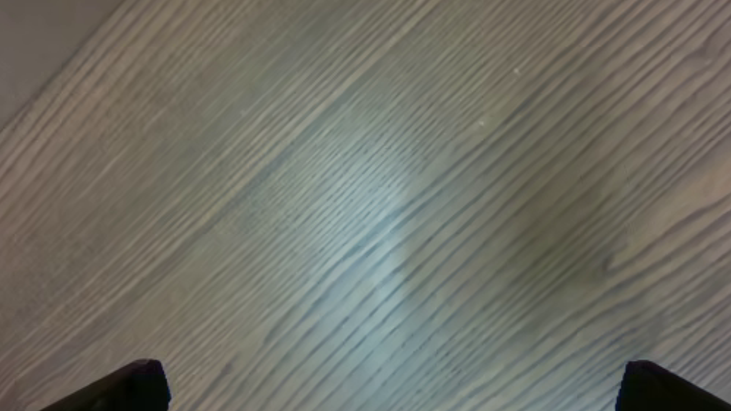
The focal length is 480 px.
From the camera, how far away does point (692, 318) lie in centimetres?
29.4

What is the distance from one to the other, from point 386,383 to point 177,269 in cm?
17.2

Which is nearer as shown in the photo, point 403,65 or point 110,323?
point 403,65

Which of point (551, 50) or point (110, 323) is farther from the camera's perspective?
point (110, 323)

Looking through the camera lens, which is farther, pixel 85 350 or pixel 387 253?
pixel 85 350

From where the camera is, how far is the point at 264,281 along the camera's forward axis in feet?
1.123

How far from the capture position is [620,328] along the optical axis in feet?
0.989

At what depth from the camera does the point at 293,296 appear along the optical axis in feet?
1.110

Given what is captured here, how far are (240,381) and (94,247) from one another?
150 mm

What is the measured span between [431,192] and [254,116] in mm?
137

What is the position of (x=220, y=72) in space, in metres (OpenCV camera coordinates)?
(-0.104, -0.096, 0.348)

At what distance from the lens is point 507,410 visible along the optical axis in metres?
0.313

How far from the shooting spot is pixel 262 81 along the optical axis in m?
0.342

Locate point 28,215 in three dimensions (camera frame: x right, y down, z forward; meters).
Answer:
(-0.259, 0.008, 0.375)

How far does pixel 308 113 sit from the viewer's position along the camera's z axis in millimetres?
337

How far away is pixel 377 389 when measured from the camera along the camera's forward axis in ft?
1.077

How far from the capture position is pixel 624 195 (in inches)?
11.86

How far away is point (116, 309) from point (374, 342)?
197mm

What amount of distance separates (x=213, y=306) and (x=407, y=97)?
20.5 cm

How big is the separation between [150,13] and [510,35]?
26.0 cm

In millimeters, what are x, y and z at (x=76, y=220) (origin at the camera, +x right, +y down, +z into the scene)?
(-218, 11, 367)
